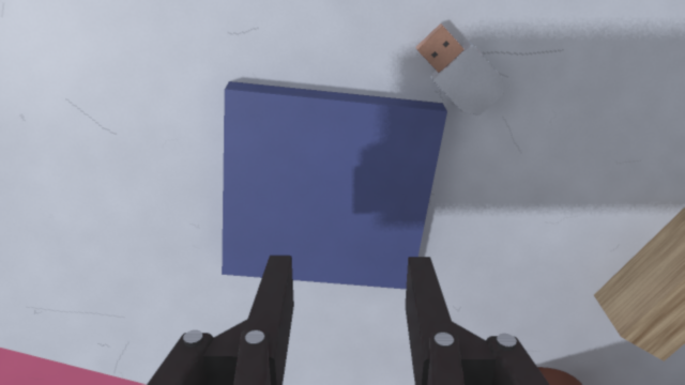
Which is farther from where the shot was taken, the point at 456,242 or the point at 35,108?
the point at 456,242

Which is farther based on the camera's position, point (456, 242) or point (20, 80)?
point (456, 242)

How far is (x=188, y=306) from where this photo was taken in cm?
25.8

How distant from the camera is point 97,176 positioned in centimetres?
22.8

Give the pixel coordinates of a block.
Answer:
[651, 293]

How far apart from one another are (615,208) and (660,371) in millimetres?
102

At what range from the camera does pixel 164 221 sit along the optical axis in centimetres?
23.8

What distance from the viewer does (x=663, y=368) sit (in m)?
0.28

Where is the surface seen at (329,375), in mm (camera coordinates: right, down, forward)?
(-7, 90, 279)

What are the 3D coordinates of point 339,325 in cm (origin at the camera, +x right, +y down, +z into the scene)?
(-0.1, 6.2, 26.5)

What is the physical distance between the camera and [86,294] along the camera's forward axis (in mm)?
254

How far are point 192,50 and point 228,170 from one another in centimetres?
4.6

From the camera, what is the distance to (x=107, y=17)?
0.654 ft

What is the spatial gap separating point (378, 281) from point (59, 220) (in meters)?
0.14

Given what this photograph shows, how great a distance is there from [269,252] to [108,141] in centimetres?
7.6

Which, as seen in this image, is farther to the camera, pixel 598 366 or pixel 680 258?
pixel 598 366

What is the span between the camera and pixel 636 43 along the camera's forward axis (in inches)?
8.12

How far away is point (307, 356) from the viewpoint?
10.76 inches

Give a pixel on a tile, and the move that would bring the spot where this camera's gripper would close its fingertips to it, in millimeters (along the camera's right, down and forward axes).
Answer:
[326, 182], offset (-8, -32, 40)
